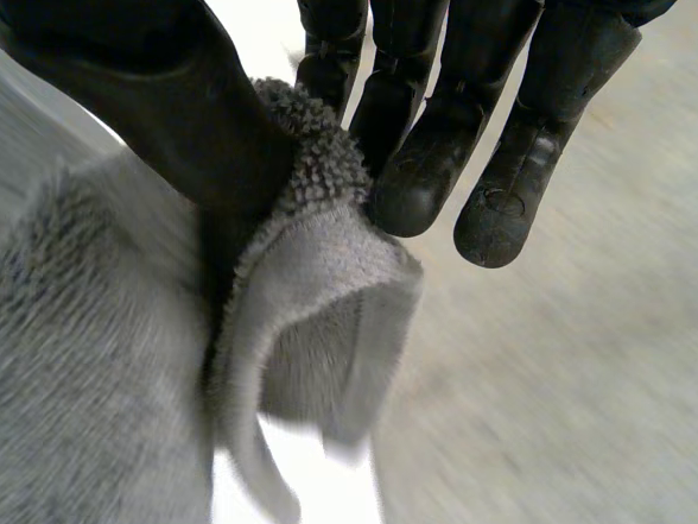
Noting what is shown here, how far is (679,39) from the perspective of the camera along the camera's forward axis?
2.000 feet

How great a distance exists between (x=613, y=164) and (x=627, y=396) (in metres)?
0.283

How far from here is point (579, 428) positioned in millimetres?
519

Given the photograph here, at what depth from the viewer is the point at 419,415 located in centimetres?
58.6

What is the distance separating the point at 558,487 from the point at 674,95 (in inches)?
19.60

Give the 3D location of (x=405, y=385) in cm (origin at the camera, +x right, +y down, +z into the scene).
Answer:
(7.2, 15.9, 60.3)

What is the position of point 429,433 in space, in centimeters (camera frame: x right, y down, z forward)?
(9.9, 21.1, 57.6)

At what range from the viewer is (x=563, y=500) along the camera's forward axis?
1.653 ft

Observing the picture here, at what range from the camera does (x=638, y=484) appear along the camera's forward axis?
1.592 feet

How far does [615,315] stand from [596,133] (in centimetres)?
24.0

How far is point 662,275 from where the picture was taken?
535 mm

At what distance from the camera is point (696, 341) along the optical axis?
0.505m

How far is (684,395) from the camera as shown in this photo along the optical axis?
1.621ft

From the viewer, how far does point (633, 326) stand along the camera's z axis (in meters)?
0.530

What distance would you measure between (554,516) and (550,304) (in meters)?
0.234

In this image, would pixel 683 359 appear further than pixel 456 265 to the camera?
No

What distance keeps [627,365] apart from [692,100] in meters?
0.341

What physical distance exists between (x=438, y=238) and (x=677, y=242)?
0.909ft

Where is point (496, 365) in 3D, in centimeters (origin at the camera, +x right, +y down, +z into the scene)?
(18.0, 12.6, 57.1)
